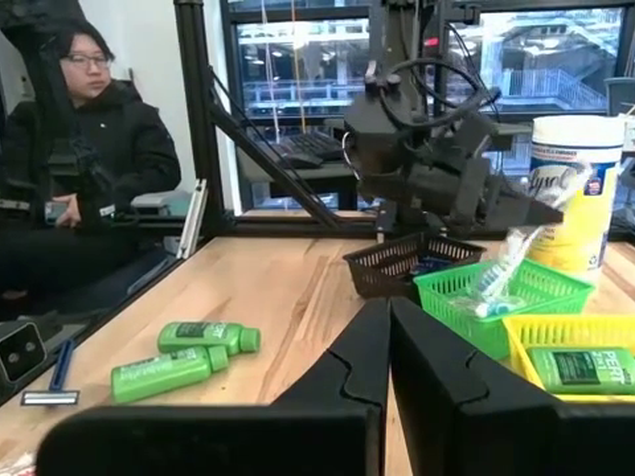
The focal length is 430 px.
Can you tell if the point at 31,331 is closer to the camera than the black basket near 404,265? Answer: Yes
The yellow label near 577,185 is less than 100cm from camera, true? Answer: Yes
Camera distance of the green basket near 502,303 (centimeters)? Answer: 40.5cm
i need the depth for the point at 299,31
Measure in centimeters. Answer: 340.1cm
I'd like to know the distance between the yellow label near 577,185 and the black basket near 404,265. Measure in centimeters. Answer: 24.8cm
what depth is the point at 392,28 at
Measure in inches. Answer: 19.4in
